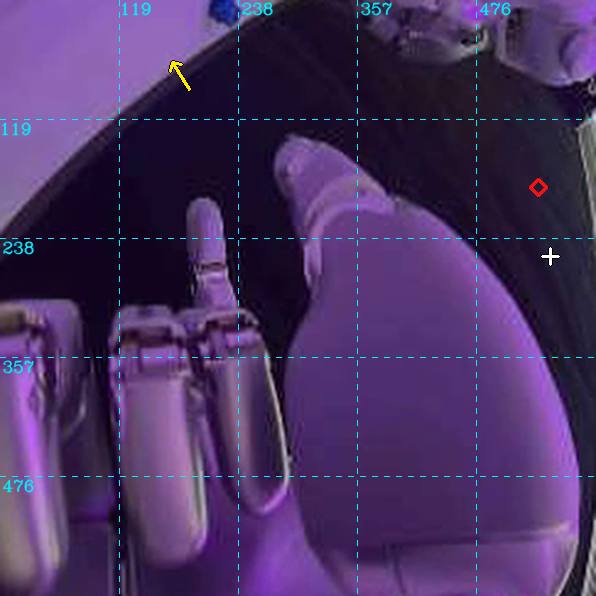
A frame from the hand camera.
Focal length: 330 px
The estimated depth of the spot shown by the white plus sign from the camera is 113.5 cm.
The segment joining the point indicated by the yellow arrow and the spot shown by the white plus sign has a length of 146.3 cm.
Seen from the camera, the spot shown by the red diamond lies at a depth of 123.4 cm.
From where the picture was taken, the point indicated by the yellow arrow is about 23.0 cm away.
